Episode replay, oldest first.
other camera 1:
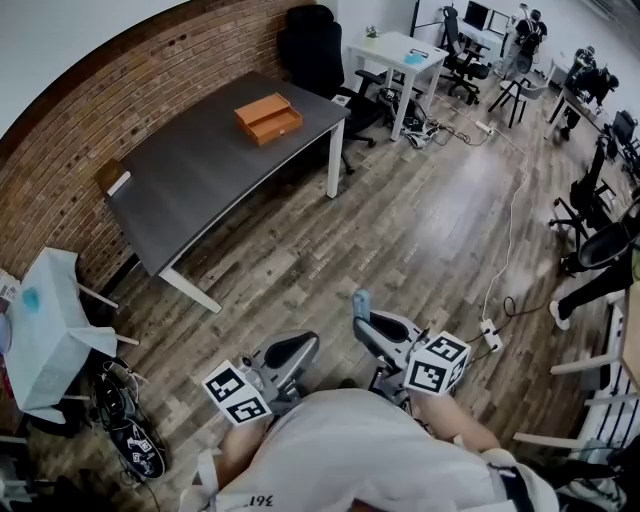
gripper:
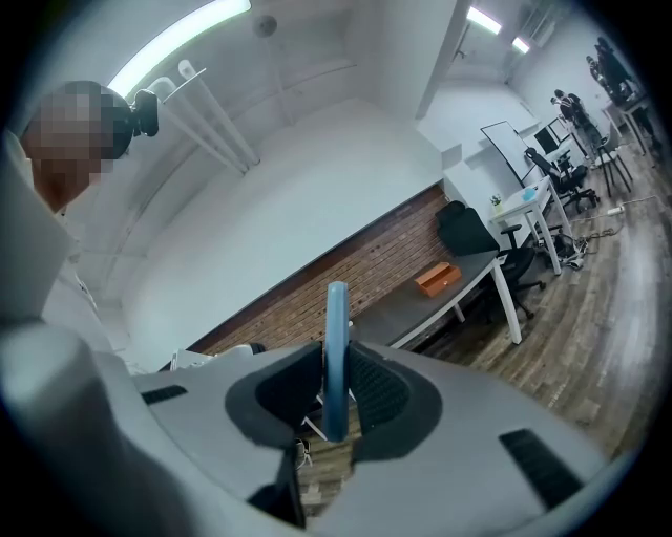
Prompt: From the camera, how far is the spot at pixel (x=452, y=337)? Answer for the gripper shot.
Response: I'd estimate 1.28 meters.

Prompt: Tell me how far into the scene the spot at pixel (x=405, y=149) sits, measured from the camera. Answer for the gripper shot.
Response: About 1.42 meters.

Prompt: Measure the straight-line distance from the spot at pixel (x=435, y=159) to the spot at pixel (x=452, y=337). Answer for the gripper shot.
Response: Close to 1.82 meters.

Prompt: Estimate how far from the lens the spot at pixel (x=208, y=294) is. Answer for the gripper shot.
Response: 1.42 meters.

